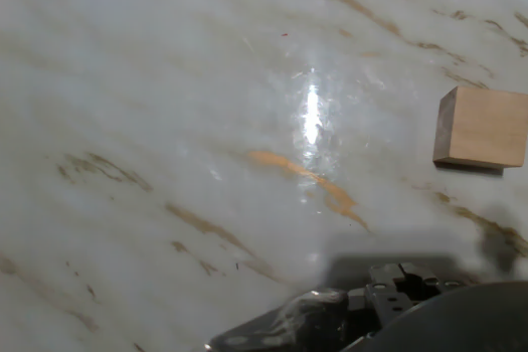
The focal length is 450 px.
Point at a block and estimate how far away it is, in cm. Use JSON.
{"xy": [483, 115], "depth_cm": 31.4}
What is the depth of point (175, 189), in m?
0.359
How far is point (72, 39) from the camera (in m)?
0.360
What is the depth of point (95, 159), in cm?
35.8
